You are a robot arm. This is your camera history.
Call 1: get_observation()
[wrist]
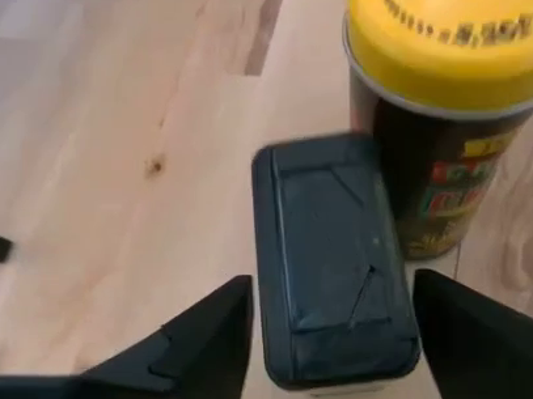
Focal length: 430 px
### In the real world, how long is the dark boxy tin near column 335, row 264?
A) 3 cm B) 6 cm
B)

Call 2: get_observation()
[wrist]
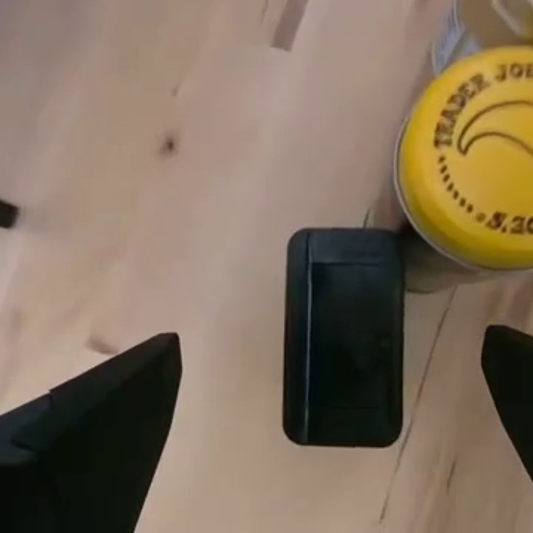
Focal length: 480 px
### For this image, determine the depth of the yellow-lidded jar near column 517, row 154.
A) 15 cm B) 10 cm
B)

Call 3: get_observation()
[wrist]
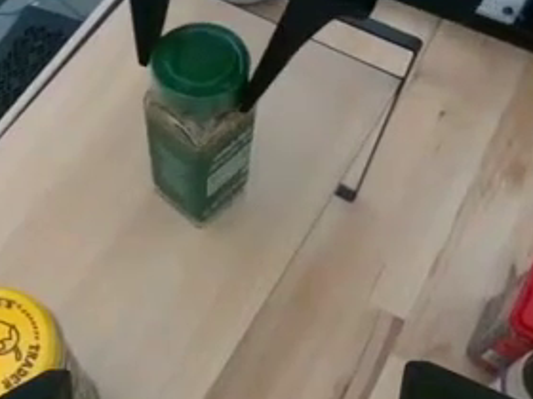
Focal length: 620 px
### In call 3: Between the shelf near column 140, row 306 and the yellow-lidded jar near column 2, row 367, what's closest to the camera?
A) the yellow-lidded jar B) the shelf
A)

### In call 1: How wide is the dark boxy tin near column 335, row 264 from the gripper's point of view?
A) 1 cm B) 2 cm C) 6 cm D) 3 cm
D)

